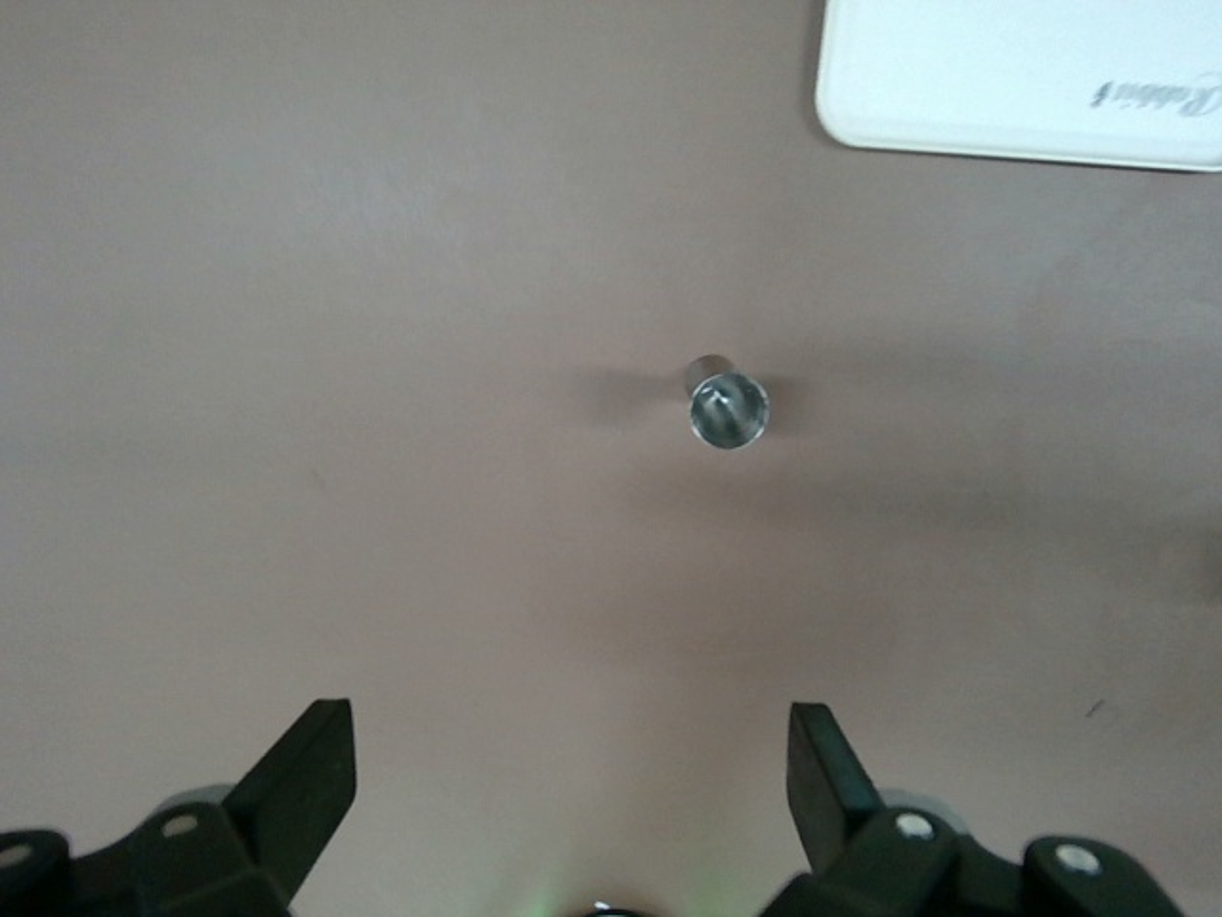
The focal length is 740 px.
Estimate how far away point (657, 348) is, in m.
0.551
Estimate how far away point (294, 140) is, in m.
0.519
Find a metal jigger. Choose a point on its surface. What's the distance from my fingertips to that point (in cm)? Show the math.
Where the fingertips would meet: at (570, 746), depth ≈ 16.4 cm
Metal jigger: at (732, 409), depth ≈ 44.8 cm
Forward = object depth - fingertip depth = 44.8 - 16.4 = 28.4 cm
Right of the fingertips ≈ 8.0 cm
Down from the fingertips ≈ -9.7 cm
Straight-line distance = √(forward² + right² + down²) = √(28.4² + 8.0² + (-9.7)²) = 31.1 cm
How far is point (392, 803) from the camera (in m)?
0.661
